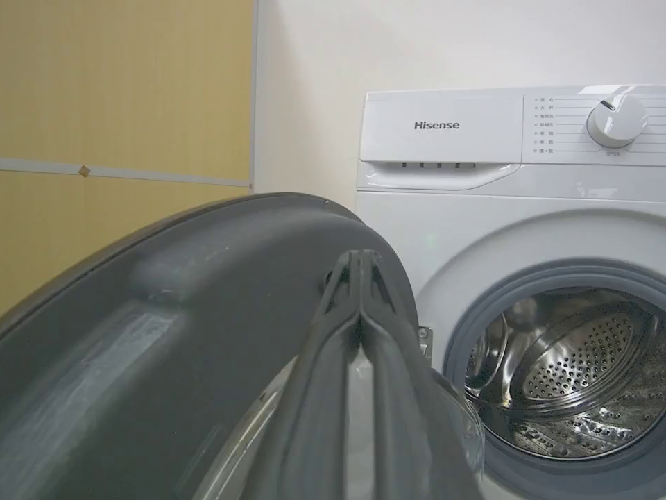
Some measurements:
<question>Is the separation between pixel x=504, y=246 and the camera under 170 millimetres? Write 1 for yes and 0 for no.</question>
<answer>0</answer>
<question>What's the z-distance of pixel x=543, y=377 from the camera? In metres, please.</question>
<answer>Roughly 0.685 metres.</answer>
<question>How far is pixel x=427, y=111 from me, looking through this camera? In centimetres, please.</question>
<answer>Roughly 42.4 centimetres.</answer>
